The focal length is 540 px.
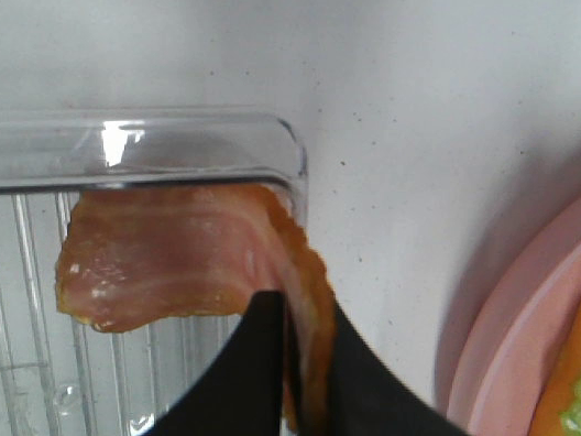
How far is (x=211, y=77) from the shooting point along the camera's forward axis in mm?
155

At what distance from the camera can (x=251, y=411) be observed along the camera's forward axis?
0.074 metres

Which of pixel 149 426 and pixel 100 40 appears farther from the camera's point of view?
pixel 149 426

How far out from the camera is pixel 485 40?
16.7 centimetres

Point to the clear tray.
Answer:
[160,149]

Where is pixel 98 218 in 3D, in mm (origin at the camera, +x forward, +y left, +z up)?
(156, 55, 0)

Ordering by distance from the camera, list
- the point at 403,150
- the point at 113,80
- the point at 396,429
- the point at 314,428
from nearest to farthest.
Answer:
the point at 396,429
the point at 314,428
the point at 113,80
the point at 403,150

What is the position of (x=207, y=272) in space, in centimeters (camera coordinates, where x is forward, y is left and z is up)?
(16.1, 2.5, -1.6)

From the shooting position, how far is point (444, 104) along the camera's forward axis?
0.171m

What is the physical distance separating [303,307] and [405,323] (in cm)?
10.2

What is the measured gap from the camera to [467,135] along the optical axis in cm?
17.6

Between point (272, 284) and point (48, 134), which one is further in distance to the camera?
point (48, 134)

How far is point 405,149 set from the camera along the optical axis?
6.86 inches

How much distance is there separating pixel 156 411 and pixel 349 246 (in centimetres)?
8.6

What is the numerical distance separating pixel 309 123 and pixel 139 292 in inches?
2.81

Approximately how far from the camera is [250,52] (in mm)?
155

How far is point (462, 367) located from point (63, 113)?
5.84 inches

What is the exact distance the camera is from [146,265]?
16.0cm
